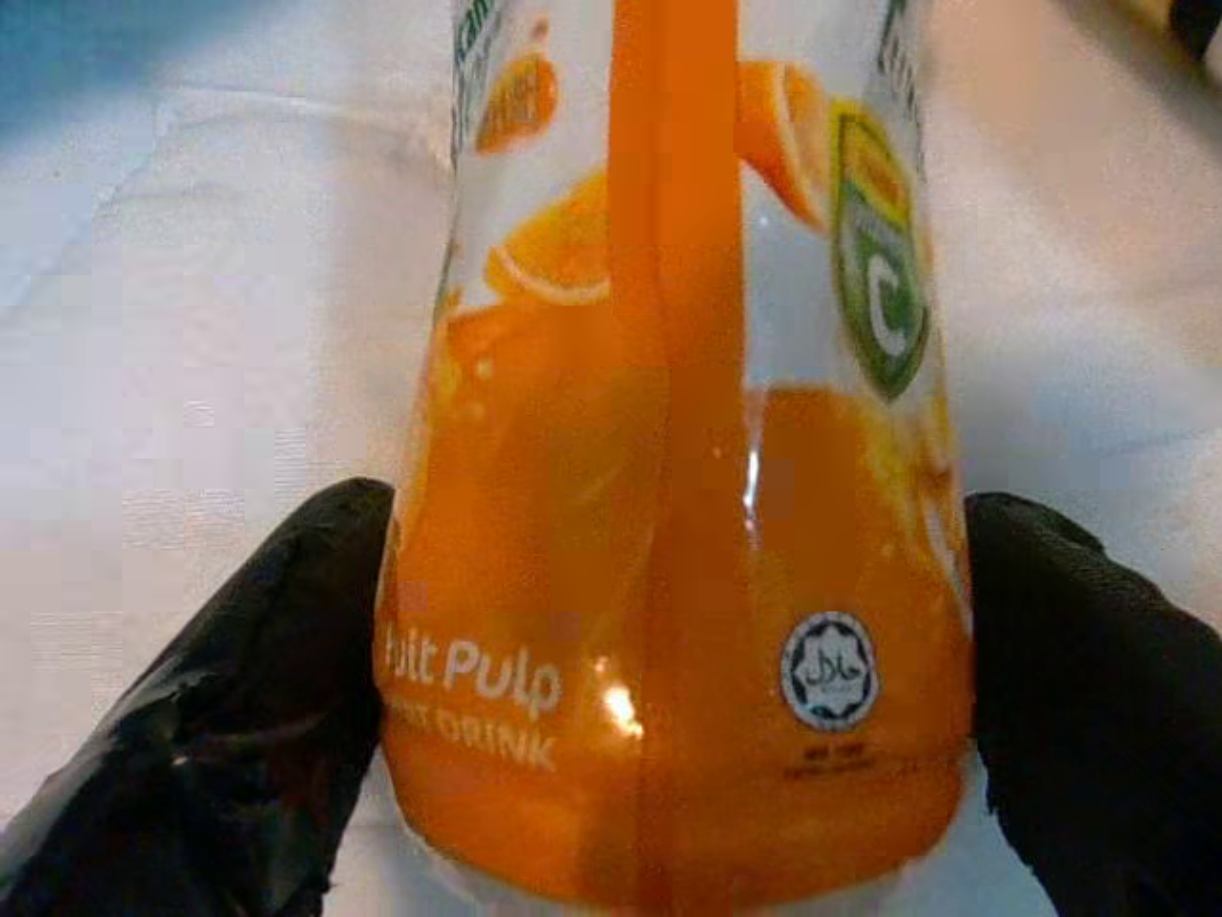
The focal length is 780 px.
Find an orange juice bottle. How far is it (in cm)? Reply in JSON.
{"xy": [673, 654], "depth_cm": 5.9}
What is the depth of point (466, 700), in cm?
6.4
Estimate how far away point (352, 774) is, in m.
0.072
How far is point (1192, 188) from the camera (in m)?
0.113
